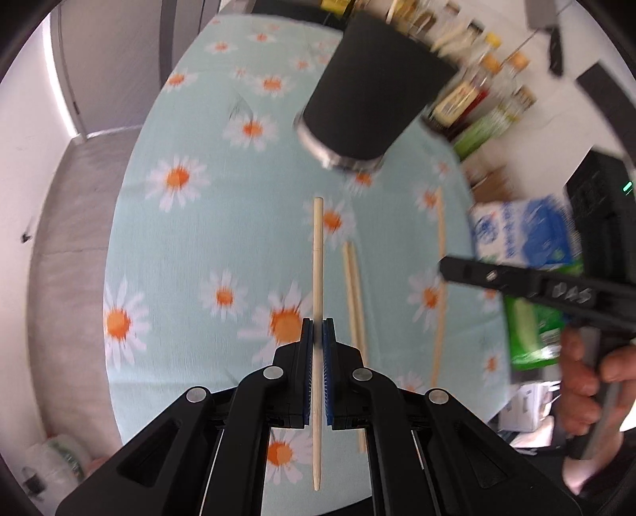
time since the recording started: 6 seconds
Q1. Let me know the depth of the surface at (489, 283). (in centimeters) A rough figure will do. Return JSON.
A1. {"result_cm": 14}

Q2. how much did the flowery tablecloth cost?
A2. i can't tell what the tablecloth cost from a photo.

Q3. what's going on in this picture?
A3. a black gripper is holding a thin wooden stick over a table with a light blue daisy-patterned cloth, with more sticks, a dark cup, bottles and packets around and a hand holding a black device on the right.

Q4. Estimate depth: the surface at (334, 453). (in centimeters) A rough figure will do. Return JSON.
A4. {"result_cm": 16}

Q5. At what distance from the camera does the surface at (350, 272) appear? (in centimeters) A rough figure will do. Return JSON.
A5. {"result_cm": 22}

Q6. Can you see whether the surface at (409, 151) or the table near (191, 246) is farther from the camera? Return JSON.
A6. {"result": "surface at (409, 151)"}

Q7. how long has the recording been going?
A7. it's been going for 6 seconds.

